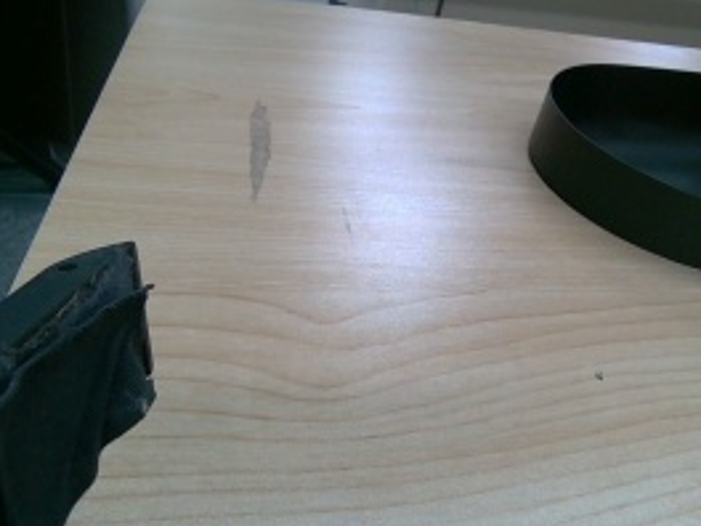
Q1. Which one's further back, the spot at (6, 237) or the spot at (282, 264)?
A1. the spot at (6, 237)

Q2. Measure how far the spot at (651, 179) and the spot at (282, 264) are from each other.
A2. 14.9 cm

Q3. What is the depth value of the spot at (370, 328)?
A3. 17.9 cm

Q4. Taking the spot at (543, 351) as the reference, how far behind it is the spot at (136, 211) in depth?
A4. 3.1 cm

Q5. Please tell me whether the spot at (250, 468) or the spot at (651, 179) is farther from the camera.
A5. the spot at (651, 179)

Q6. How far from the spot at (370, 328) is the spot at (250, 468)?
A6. 5.9 cm

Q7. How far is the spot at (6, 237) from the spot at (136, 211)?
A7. 106.7 cm

